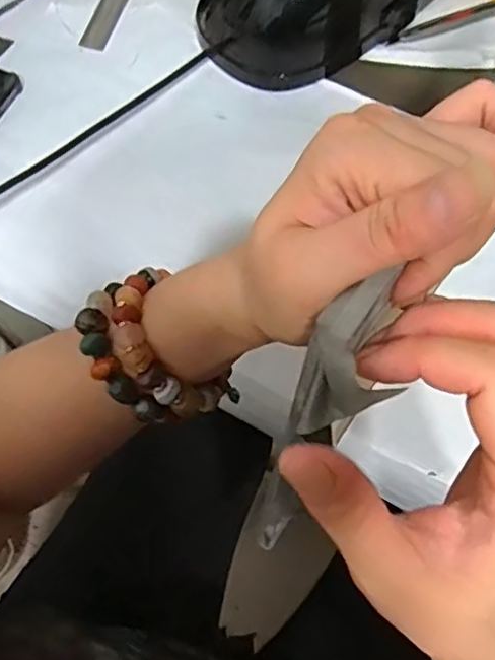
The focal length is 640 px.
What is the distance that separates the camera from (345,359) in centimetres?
19.6

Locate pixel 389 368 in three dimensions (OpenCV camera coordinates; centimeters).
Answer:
(4.4, 1.2, 20.0)

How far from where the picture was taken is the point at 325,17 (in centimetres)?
58.7

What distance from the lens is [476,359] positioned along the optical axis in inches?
7.35

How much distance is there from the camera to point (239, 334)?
0.260 metres

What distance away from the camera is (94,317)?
290 millimetres

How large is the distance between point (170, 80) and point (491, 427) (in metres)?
0.489

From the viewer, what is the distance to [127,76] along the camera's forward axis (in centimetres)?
61.8

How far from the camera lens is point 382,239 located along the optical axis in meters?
0.187

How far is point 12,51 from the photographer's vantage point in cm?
62.9

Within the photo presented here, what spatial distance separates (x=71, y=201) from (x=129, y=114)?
0.094 meters

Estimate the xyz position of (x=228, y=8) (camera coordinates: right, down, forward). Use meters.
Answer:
(-0.019, -0.304, 0.613)

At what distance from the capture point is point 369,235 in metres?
0.188

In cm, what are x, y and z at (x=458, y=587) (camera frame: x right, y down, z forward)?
(6.5, 7.9, 19.8)
